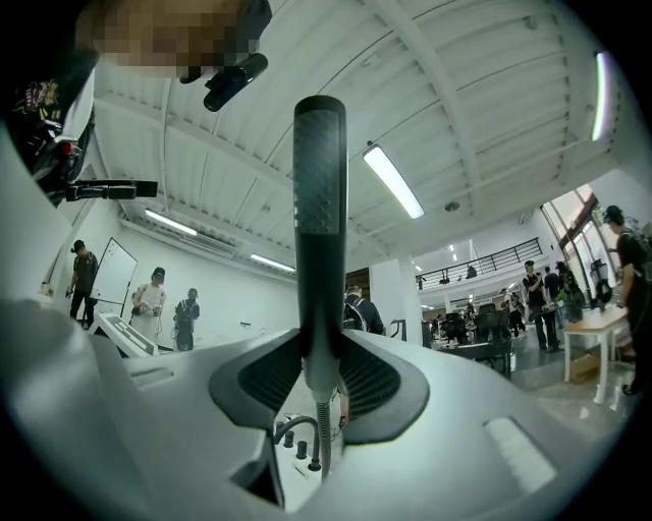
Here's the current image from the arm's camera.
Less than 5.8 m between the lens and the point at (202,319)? yes
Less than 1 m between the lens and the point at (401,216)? no
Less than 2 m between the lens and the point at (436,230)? no
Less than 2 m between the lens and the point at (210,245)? no
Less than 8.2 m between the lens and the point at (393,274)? yes
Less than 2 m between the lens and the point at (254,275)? no
